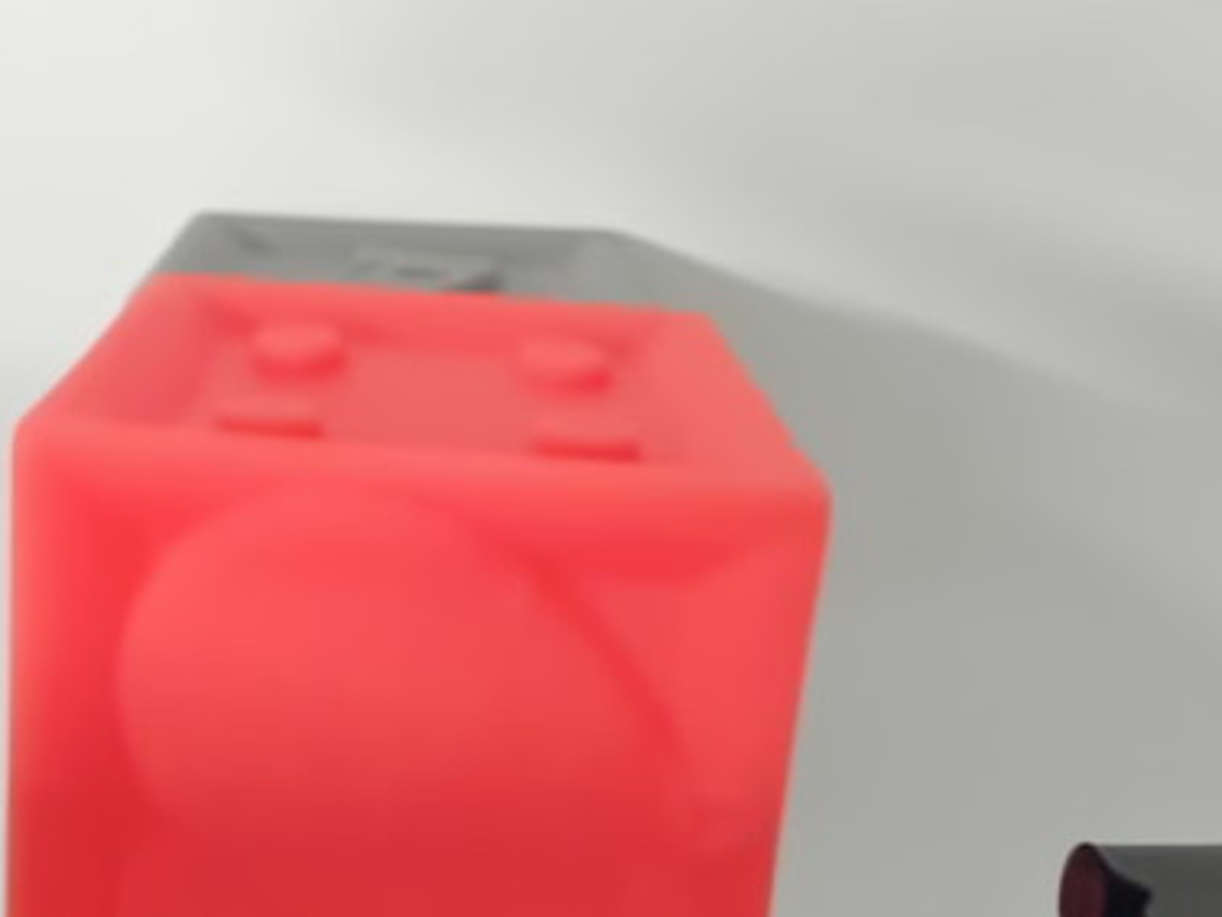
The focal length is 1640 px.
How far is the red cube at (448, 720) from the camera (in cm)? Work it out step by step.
Real size ≈ 5.2 cm
Edges: (13, 690), (791, 744)
Size in the image = √((791 - 13)² + (744 - 690)²) = 780 px
Distance = focal length × real size / size in the image = 1640 × 5.2 / 780 = 10.9 cm
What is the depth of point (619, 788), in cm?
11.1
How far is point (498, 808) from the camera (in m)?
0.11
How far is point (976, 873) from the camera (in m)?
0.23
